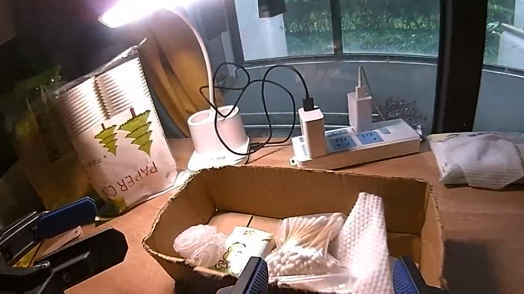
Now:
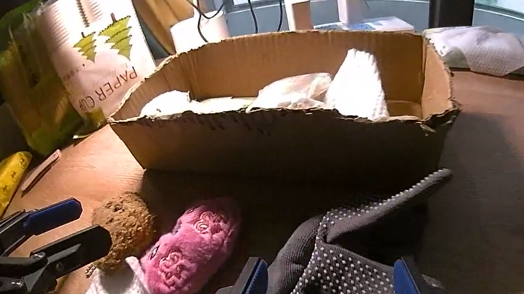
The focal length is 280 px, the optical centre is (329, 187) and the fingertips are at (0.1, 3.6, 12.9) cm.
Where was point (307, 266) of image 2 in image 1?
out of view
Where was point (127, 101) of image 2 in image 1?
[158, 224]
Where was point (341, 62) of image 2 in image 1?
[353, 205]
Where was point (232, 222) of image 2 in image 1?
out of view
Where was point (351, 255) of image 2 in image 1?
out of view
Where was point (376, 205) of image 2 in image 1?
out of view
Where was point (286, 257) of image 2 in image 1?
out of view
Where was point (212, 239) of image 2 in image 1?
out of view
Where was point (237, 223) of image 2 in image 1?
out of view
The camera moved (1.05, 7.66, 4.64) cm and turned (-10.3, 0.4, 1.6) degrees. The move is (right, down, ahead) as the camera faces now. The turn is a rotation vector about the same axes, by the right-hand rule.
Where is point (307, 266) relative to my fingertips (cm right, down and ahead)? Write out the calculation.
In image 1: out of view, so can't triangulate
Depth by eye: about 13.7 cm
Right of the camera = (x - centre x) * depth / focal length = (307 - 329) * 13.7 / 280 = -1.1 cm
Down from the camera = (y - centre y) * depth / focal length = (266 - 187) * 13.7 / 280 = 3.9 cm
Offset = (right, down, depth) - fingertips = (-1.1, 3.9, 13.7) - (0.1, 3.6, 12.9) = (-1.2, 0.3, 0.8) cm
Between the fingers? maybe
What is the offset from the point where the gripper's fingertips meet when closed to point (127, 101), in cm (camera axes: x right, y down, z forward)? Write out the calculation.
In image 1: (158, 224)
Lens distortion: too large to triangulate
Depth by eye: about 19.6 cm
Right of the camera: about -18.4 cm
Down from the camera: about -7.9 cm
Offset = (right, down, depth) - fingertips = (-18.4, -7.9, 19.6) - (0.1, 3.6, 12.9) = (-18.5, -11.5, 6.7) cm
Between the fingers? no
